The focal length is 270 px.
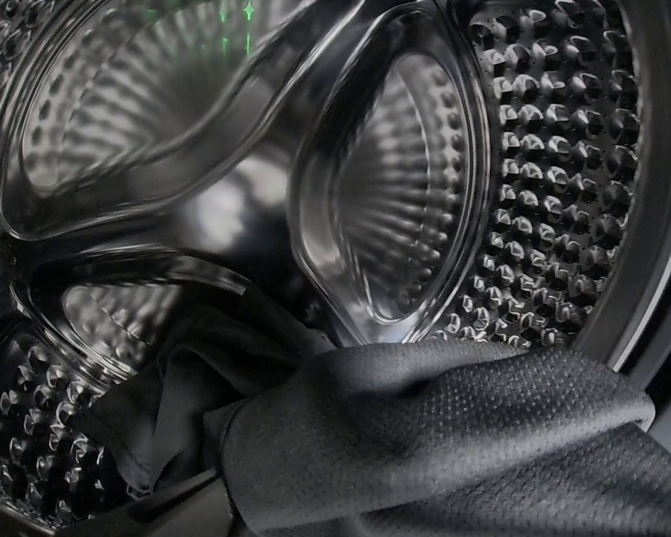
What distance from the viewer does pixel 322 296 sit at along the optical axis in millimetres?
269

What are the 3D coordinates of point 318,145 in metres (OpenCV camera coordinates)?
(-0.015, -0.098, 0.215)

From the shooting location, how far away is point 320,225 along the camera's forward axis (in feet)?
0.792

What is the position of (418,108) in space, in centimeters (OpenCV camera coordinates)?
(7.9, -17.0, 26.0)

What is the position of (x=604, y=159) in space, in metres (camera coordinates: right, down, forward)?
(0.199, -0.097, 0.143)

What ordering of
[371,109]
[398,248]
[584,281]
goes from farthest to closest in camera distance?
[398,248] > [371,109] > [584,281]

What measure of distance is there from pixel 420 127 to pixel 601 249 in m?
0.212

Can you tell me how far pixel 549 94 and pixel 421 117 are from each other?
0.420ft

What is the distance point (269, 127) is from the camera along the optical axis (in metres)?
0.198

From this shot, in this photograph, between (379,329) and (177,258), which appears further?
(379,329)

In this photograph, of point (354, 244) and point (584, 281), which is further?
point (354, 244)

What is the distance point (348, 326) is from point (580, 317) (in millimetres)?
233

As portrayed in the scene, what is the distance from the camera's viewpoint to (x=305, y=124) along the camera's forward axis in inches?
8.10

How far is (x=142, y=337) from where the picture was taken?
0.875 feet

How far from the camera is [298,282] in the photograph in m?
0.259

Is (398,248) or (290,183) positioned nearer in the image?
(290,183)

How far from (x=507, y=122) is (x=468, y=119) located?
0.051 metres

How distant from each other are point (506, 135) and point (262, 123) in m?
0.228

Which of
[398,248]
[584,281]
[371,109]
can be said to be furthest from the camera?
[398,248]

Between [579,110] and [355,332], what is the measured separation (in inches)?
12.14

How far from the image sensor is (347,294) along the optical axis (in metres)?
0.286

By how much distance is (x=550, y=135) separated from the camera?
0.606ft

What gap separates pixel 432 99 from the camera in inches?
10.17
